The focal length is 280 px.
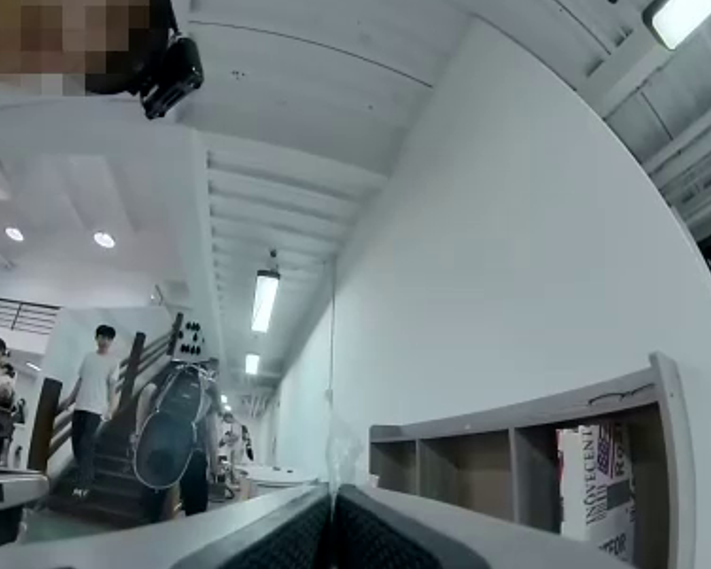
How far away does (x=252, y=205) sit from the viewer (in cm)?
222.6

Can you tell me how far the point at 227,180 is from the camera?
2017 millimetres

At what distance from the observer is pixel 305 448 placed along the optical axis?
2.412 m

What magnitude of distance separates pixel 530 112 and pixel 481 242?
1.404ft

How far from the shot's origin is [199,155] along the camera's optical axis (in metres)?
1.633

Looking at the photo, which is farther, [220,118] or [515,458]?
[220,118]

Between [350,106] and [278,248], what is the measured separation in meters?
1.459

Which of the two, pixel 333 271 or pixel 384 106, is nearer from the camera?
pixel 384 106

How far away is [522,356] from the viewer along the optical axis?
623 millimetres

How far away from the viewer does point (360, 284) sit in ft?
6.199

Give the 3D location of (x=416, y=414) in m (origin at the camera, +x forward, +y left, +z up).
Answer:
(0.953, -0.231, -0.466)

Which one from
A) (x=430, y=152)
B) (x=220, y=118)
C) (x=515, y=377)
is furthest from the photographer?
(x=220, y=118)

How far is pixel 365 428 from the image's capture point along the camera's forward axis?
4.311ft

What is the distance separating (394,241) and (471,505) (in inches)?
48.60

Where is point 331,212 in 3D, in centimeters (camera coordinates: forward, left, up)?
(231.8, 18.5, 58.0)

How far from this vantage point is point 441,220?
1.125 m

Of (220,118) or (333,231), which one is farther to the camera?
(333,231)

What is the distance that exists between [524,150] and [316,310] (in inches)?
101.17

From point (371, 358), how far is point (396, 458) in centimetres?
60.4

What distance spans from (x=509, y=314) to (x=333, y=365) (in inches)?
61.81

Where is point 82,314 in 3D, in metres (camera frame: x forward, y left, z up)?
(2.741, 3.452, -0.201)

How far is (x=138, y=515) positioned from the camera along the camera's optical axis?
1.699m

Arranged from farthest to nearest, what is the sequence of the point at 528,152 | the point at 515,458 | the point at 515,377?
the point at 528,152 > the point at 515,377 > the point at 515,458
